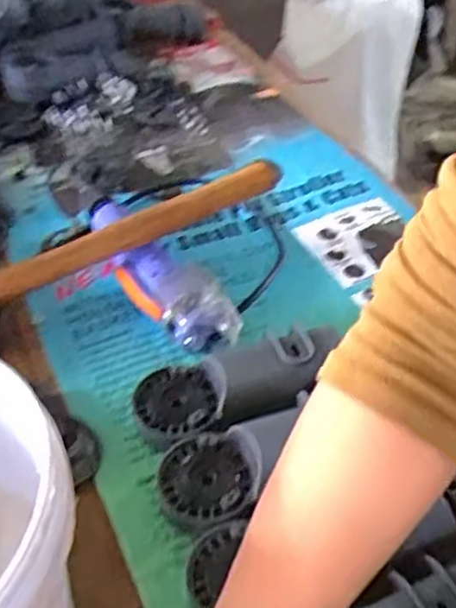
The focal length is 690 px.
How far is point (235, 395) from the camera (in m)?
0.490
